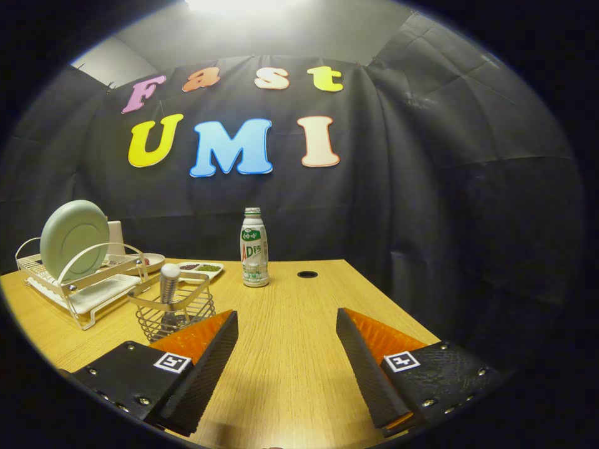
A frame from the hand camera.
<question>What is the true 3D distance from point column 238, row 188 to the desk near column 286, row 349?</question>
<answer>70.9 centimeters</answer>
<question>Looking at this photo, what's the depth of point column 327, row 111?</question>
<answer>82.2 centimeters</answer>
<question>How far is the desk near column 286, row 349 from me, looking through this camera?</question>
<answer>20.9 centimeters</answer>
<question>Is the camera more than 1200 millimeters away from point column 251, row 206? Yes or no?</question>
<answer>no</answer>
